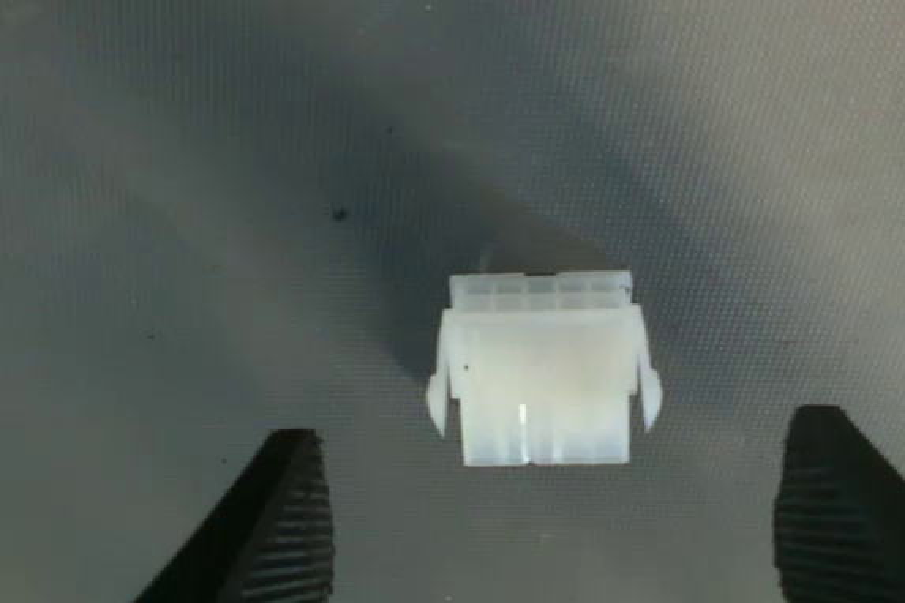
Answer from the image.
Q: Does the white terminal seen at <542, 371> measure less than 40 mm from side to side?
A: yes
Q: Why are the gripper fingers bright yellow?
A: The gripper fingers aren't yellow; they are black.
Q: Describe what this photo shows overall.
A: A translucent white plastic part, which looks like a connector housing with a clip on each side, lies on a grey, finely textured surface. Two dark, ridged gripper fingers reach in from the bottom corners. Soft shadows and a few small dark specks can be seen on the surface.
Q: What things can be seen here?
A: A white plastic connector-like part, two dark gripper fingers, a grey textured surface
